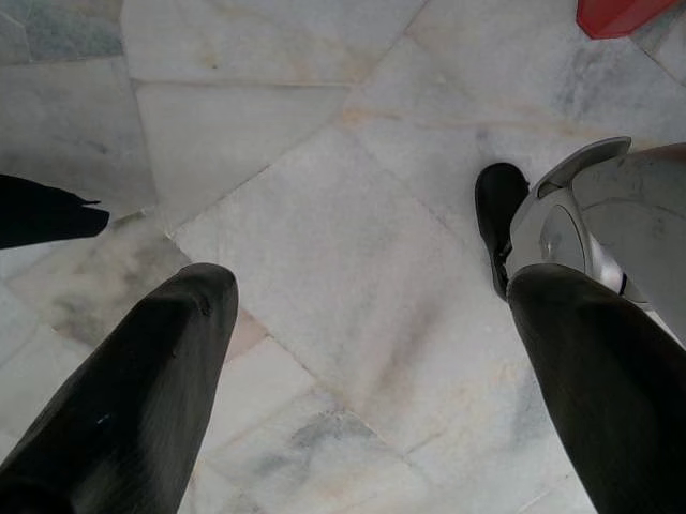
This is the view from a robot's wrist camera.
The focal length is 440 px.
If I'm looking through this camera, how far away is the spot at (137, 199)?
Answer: 67.8 centimetres
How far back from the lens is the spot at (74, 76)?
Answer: 66.0 centimetres
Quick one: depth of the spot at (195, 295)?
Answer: 7.9 centimetres
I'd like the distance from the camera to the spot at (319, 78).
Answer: 59.4 centimetres
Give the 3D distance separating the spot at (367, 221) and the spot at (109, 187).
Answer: 41.1 centimetres
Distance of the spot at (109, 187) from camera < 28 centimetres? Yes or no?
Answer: no
